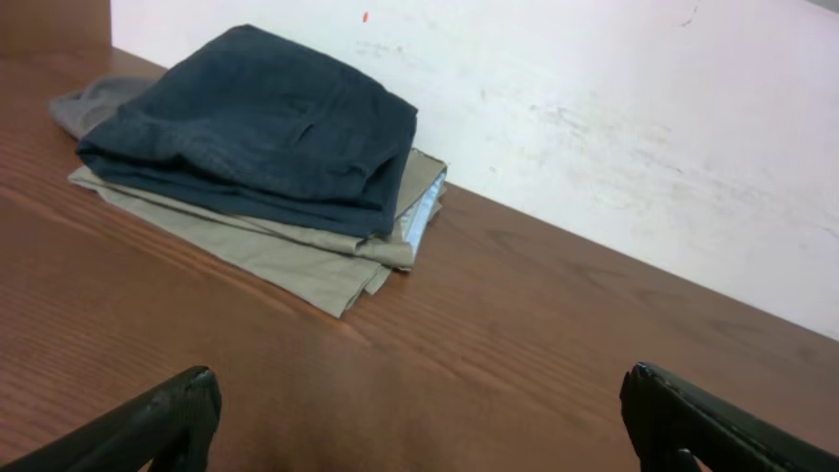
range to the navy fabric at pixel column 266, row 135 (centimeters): 41
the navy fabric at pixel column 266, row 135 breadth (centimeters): 25
